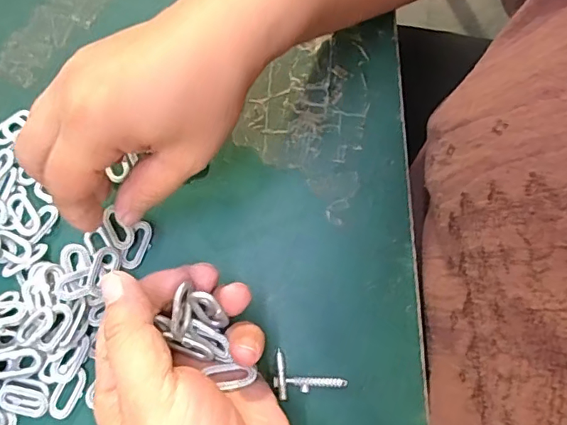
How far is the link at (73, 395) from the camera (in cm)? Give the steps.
Opposite edges: (83, 368), (52, 417)
True size ≈ 3.0 cm
Apparent size = √((83 − 52)² + (417 − 368)²) = 58 px
Focal length ≈ 500 px
Depth = focal length × true size / apparent size = 500 × 3.0 / 58 = 25.9 cm
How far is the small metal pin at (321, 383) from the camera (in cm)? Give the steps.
Opposite edges: (286, 382), (348, 383)
True size ≈ 3.2 cm
Apparent size = √((348 − 286)² + (383 − 382)²) = 62 px
Depth = focal length × true size / apparent size = 500 × 3.2 / 62 = 25.8 cm
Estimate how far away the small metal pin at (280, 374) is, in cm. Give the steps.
Opposite edges: (278, 348), (280, 400)
True size ≈ 2.7 cm
Apparent size = √((280 − 278)² + (400 − 348)²) = 52 px
Depth = focal length × true size / apparent size = 500 × 2.7 / 52 = 26.0 cm
